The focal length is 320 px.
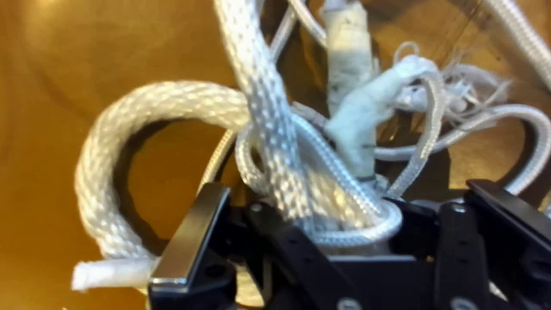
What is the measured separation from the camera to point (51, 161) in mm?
175

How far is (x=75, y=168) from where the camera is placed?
175 mm

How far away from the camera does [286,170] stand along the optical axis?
4.96 inches

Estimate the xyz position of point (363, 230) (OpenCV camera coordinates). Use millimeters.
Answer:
(35, 29, 124)

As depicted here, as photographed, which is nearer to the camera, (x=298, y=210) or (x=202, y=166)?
(x=298, y=210)

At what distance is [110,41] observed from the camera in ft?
0.522

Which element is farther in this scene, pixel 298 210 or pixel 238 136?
pixel 238 136

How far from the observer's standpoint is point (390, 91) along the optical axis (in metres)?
0.128

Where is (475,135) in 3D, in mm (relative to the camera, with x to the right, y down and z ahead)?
(95, -9, 150)

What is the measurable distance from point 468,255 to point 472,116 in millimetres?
87

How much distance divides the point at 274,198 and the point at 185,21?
0.095 meters

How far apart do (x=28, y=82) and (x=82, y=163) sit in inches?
2.23

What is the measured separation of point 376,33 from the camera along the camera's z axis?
0.480 feet

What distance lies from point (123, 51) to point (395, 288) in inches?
6.25

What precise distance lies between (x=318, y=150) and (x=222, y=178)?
0.194 feet

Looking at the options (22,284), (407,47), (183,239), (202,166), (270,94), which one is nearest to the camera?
(183,239)

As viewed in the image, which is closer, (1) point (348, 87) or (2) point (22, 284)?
(1) point (348, 87)

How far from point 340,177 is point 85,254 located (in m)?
0.156

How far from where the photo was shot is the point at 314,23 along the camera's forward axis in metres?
0.145

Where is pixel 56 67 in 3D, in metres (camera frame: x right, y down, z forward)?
(-0.114, -0.046, 0.165)

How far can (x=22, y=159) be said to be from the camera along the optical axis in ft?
0.580

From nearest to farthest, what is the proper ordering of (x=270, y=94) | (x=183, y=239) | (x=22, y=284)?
(x=183, y=239) → (x=270, y=94) → (x=22, y=284)

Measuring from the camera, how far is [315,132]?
0.440ft
